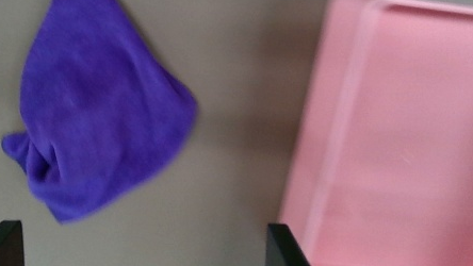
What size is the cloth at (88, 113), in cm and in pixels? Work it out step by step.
Real size ≈ 17.4 cm
Edge pixels: (33, 43), (142, 182)
Apparent size = √((142 − 33)² + (182 − 43)²) = 177 px
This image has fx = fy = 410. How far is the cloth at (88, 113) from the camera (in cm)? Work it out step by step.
Distance = focal length × real size / apparent size = 410 × 17.4 / 177 = 40.3 cm
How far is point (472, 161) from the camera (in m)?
0.406
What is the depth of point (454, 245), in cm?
44.0
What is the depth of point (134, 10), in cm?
37.0
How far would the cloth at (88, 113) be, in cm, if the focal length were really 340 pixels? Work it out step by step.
Distance = focal length × real size / apparent size = 340 × 17.4 / 177 = 33.4 cm
